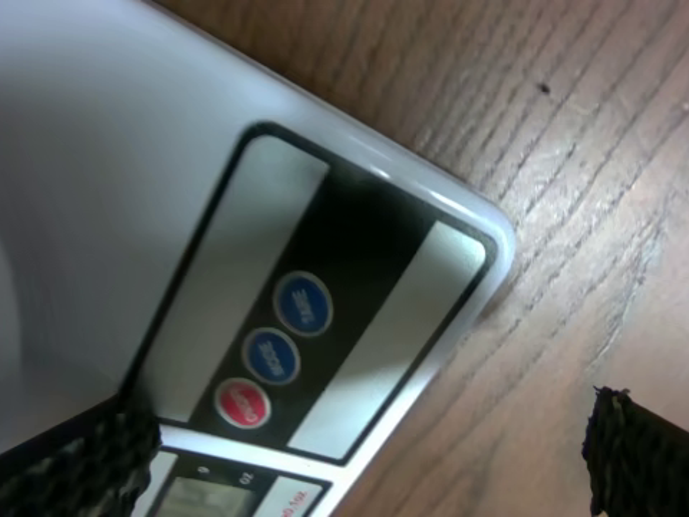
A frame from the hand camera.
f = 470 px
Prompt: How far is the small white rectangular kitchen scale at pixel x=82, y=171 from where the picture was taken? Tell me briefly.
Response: Its depth is about 7.6 cm.

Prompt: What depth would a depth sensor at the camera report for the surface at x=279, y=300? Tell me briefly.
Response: It's about 9.0 cm away.

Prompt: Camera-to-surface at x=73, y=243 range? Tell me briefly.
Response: Looks like 8.1 cm.

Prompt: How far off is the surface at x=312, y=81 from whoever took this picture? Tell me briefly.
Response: Depth: 9.2 cm.

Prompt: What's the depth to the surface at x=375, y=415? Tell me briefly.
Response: It's about 11.0 cm away.

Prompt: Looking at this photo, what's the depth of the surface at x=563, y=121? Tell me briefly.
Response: It's roughly 9.9 cm from the lens.

